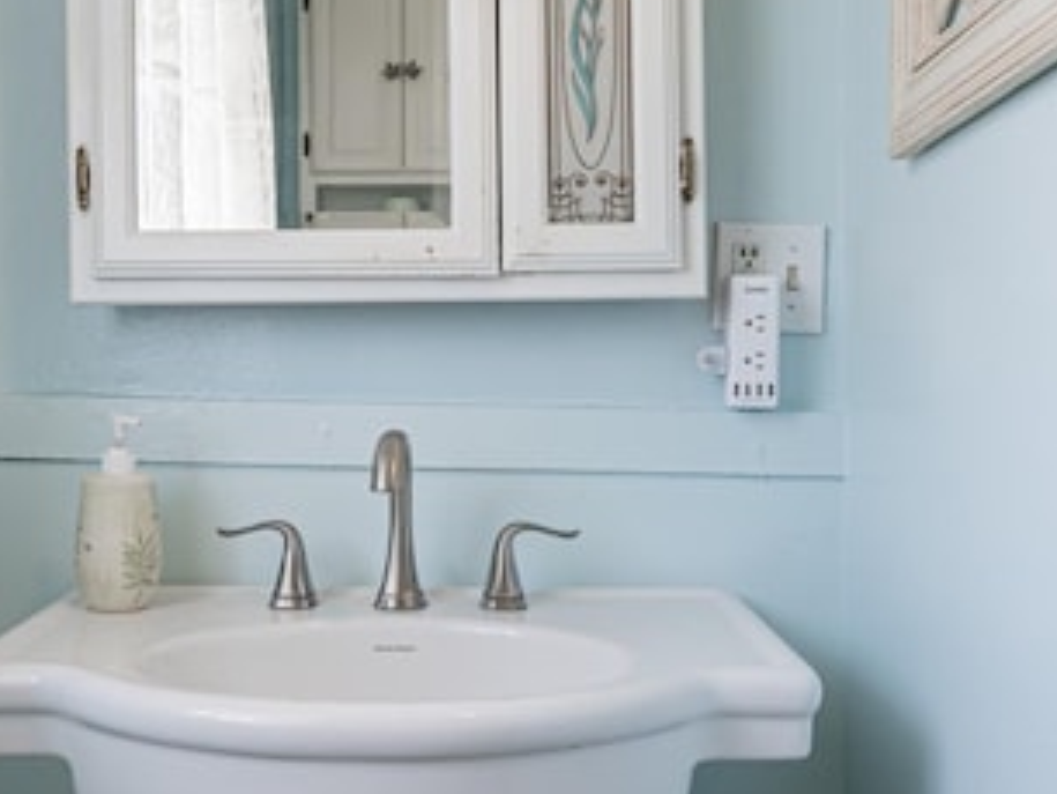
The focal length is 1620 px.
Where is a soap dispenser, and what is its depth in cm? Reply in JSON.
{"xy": [116, 532], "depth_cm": 150.6}
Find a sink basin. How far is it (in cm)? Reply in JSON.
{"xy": [389, 726], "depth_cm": 112.7}
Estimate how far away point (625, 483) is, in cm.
163.9
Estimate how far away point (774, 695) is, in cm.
125.9
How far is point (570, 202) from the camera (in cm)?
157.7
